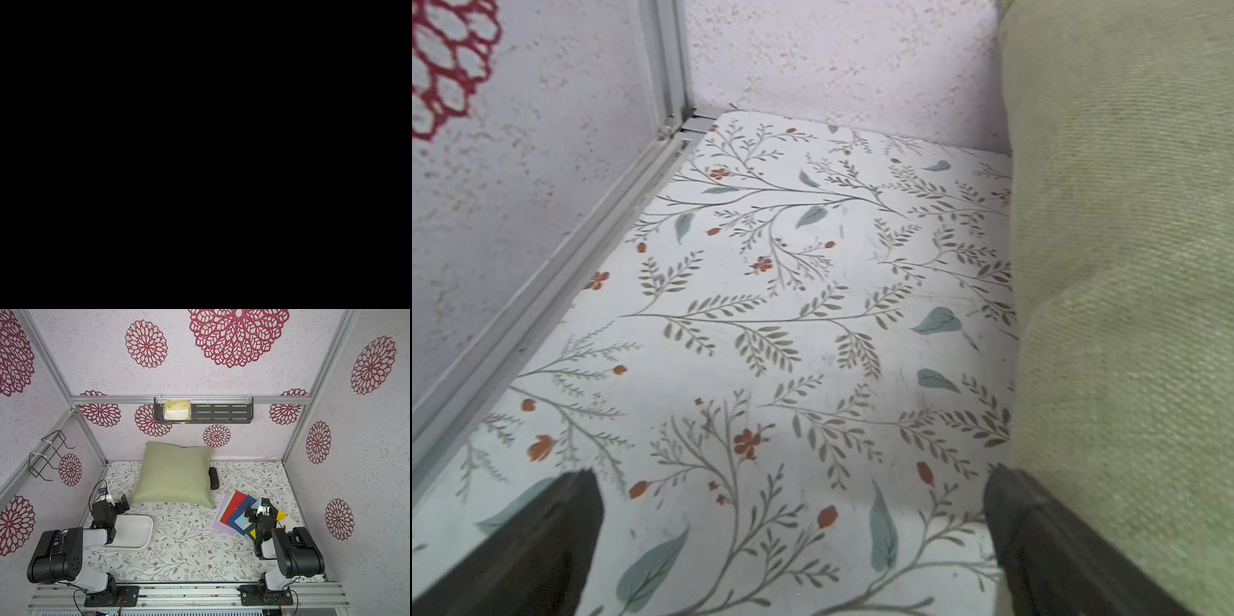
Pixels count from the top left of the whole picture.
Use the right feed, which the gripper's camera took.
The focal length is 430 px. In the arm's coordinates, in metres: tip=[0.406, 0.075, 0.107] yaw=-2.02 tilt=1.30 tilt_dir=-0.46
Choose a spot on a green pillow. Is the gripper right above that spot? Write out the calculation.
Green pillow: at (1216, 268)
Where the gripper would land: (795, 601)
Gap right in the picture ≈ 0.122 m
Gap up in the picture ≈ 0.055 m
Picture right, in the arm's axes = (cos(yaw), sin(yaw)) = (cos(-2.02), sin(-2.02)) = (-0.434, -0.901)
Picture up, in the arm's axes = (-sin(yaw), cos(yaw)) = (0.901, -0.434)
Move = gap right × picture right + gap up × picture up = 0.122 × (-0.434, -0.901) + 0.055 × (0.901, -0.434) = (-0.003, -0.134) m
New position = tip + move = (0.406, 0.075) + (-0.003, -0.134) = (0.403, -0.059) m
Distance to move = √((-0.003)² + (-0.134)²) = 0.134 m
Lined up (within 0.02 m)? 0.134 ≥ 0.02, so no
